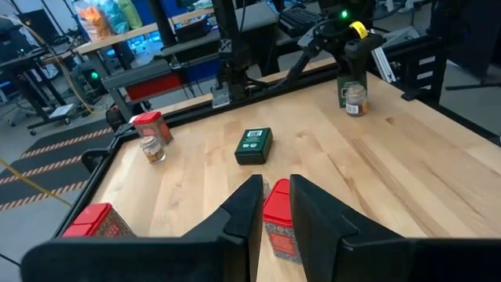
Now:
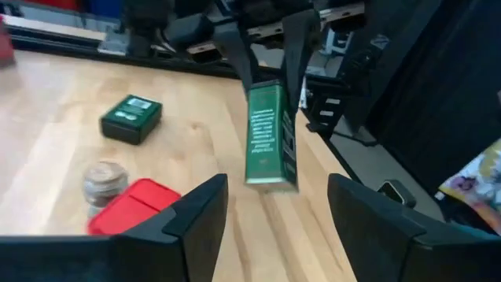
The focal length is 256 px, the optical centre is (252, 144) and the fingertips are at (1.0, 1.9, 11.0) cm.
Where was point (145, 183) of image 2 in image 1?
[282, 182]
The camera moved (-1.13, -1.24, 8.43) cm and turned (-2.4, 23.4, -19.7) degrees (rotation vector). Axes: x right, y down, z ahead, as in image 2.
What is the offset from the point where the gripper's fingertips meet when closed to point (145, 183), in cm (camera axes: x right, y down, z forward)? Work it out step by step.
Match in image 1: (282, 182)
Lens distortion: small
Corrected for the turn = (282, 182) rotated by (2.4, -23.4, 19.7) degrees = (164, 162)
Parallax in y = 162 − 183 = -21 px
Pixels from centre = 162 − 144 = 18 px
Depth = (focal length × move down − pixels from centre × move ahead) / parallax = (256 × (-1.24) − 18 × 8.43) / (-21) = (-317.44 − 151.74) / (-21) = -469.18 / (-21) = 22.3 cm
Right of the camera = (x − centre x) × depth / focal length = (145 − 252) × 22.3 / 256 = -9.3 cm
Down from the camera = (y − centre y) × depth / focal length = (183 − 144) × 22.3 / 256 = 3.4 cm
From the fingertips = (right, down, depth) − fingertips = (-9.3, 3.4, 22.3) − (1.0, 1.9, 11.0) = (-10.3, 1.5, 11.3) cm
Between the fingers? no
